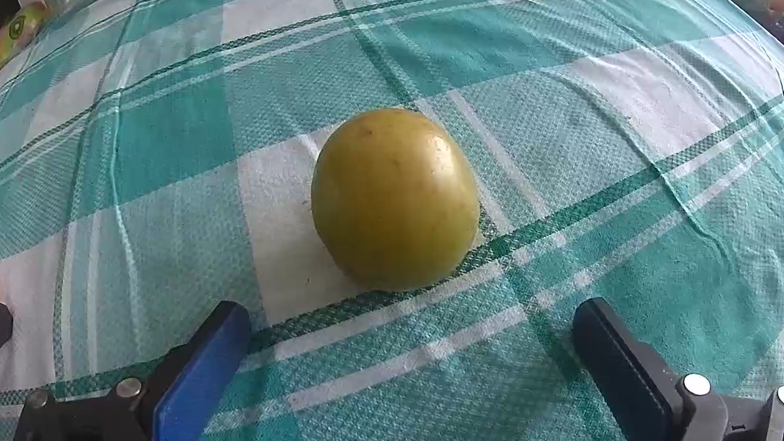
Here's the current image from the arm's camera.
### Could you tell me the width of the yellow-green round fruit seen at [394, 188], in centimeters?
4.3 centimeters.

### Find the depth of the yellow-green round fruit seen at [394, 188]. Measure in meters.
0.088 meters.

